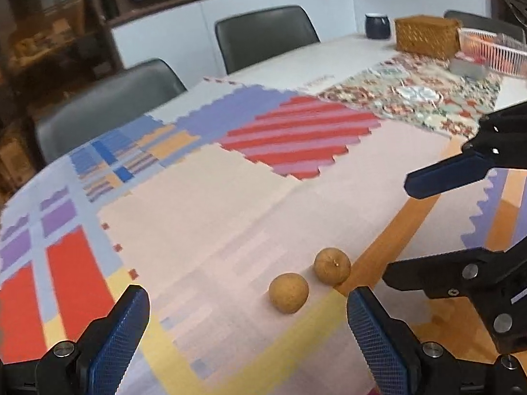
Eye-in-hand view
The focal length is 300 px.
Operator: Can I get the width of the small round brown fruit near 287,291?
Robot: About 2.8 cm
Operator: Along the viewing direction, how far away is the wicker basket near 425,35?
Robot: About 57.0 cm
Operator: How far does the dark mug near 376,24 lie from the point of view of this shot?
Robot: About 75.6 cm
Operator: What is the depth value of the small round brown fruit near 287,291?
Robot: About 19.1 cm
